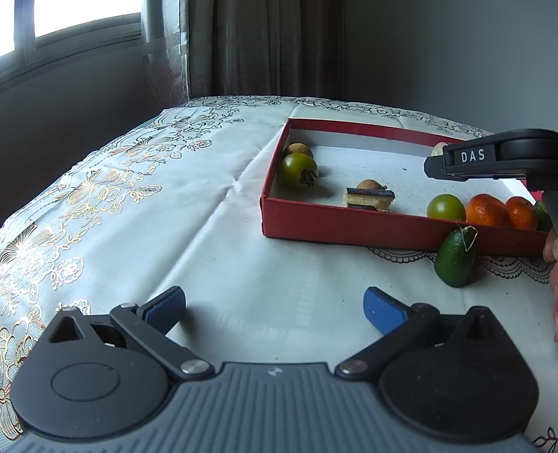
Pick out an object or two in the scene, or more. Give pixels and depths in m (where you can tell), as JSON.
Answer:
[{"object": "longan", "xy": [370, 185]}, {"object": "floral white cloth", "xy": [137, 197], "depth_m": 0.242}, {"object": "tray", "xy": [355, 223], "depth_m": 0.173}, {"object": "green fruit", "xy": [456, 258], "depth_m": 0.148}]

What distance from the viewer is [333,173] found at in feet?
0.884

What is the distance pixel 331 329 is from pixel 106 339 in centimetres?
11.0

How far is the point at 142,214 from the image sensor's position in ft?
0.722

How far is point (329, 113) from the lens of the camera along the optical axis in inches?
17.76

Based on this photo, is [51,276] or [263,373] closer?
[263,373]

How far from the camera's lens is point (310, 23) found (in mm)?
900

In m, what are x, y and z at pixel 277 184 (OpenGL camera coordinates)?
(-0.001, 0.036, -0.235)

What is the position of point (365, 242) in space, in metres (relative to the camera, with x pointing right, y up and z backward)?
(0.061, -0.011, -0.183)

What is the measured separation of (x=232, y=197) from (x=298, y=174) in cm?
6.2

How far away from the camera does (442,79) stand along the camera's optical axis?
33.95 inches

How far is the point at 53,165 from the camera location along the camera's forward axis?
54.1 centimetres

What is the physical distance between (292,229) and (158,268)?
0.097 meters

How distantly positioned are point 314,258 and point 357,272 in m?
0.030

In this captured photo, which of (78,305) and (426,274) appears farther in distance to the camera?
(426,274)

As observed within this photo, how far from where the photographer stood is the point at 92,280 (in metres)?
0.157

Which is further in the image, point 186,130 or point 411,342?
point 186,130

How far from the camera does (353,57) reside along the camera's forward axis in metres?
1.063
